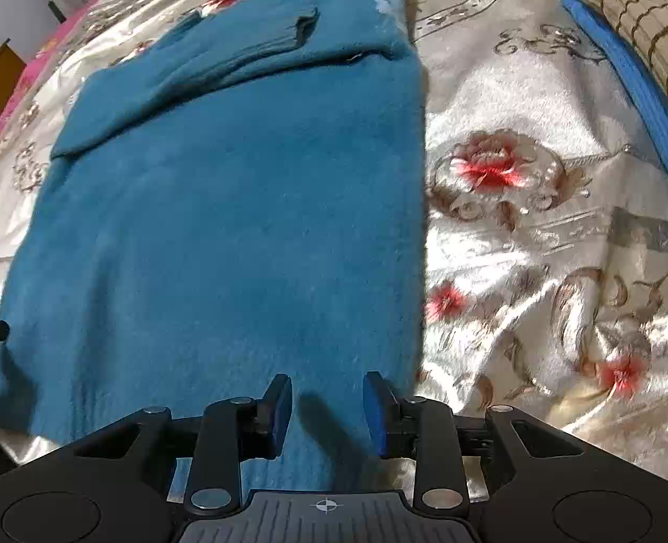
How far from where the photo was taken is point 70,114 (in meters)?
0.392

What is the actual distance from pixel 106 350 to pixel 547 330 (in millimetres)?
258

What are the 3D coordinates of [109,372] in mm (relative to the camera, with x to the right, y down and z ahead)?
(-146, 64, 221)

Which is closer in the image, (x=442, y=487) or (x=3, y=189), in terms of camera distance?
(x=442, y=487)

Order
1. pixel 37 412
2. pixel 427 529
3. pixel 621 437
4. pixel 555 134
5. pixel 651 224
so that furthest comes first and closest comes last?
pixel 37 412, pixel 555 134, pixel 651 224, pixel 621 437, pixel 427 529

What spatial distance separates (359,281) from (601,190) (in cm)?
14.3

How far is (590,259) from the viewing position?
0.163 meters

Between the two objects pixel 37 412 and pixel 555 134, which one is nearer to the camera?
pixel 555 134

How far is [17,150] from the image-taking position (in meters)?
0.467

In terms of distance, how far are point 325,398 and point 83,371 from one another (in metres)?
0.182

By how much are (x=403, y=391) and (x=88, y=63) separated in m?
0.700

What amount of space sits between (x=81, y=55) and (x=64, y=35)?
0.496 meters

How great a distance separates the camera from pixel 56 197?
346 mm

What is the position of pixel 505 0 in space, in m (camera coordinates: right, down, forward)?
(0.154, -0.246, 0.270)

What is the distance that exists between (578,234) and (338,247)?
12.6 centimetres

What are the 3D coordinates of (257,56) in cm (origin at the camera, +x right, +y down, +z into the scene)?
(-6.4, -18.2, 29.5)

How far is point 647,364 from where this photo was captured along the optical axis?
13.2 cm

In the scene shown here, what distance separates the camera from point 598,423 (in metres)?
0.134

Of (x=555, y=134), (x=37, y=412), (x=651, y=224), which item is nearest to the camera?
(x=651, y=224)

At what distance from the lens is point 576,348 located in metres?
0.150

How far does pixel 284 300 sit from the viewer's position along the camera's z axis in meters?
0.202

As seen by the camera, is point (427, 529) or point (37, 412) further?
point (37, 412)

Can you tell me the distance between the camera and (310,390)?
6.99 inches
